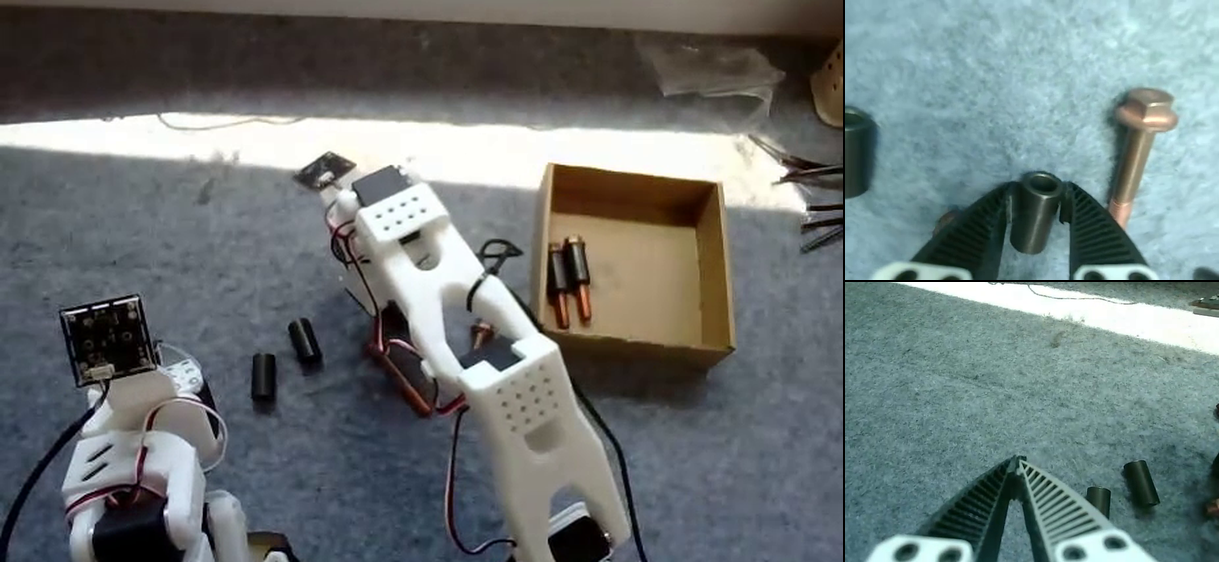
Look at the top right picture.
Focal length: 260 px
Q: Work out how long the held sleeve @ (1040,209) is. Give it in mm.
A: 38 mm.
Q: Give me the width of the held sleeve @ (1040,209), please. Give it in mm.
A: 20 mm.
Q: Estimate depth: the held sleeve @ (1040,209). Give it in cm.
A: 10.7 cm.
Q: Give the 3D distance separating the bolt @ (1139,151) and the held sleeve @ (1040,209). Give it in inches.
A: 1.8 in.
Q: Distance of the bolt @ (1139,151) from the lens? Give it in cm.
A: 9.6 cm.
